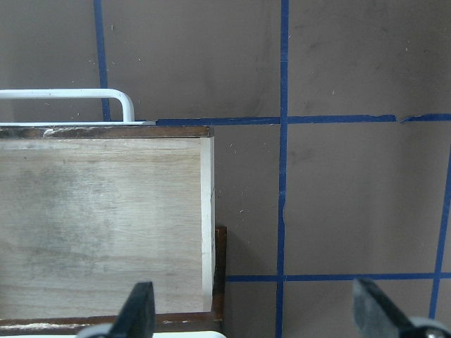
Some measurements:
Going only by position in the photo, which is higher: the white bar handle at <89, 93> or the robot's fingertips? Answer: the white bar handle at <89, 93>
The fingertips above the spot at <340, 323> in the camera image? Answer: yes
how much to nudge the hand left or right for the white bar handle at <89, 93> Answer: 19.8 centimeters to the left
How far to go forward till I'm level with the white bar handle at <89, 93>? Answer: 29.1 centimeters
